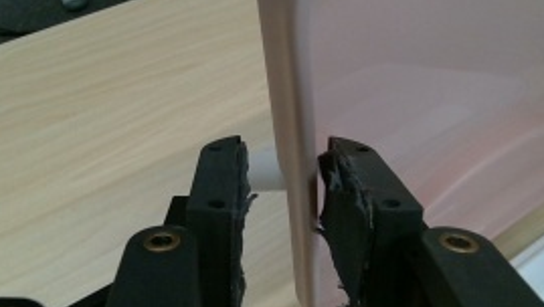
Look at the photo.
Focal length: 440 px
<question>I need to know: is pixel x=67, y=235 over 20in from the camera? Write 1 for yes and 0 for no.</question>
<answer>0</answer>
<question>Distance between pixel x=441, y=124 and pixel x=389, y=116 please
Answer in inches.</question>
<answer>Around 1.3in.</answer>
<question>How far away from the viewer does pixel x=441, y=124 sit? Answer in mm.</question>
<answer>About 191mm from the camera.</answer>
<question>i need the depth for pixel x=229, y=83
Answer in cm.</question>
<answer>39.9cm.</answer>
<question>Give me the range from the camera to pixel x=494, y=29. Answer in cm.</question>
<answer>I'd say 18.0cm.</answer>
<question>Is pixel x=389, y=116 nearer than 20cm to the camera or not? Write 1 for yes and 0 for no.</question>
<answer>1</answer>
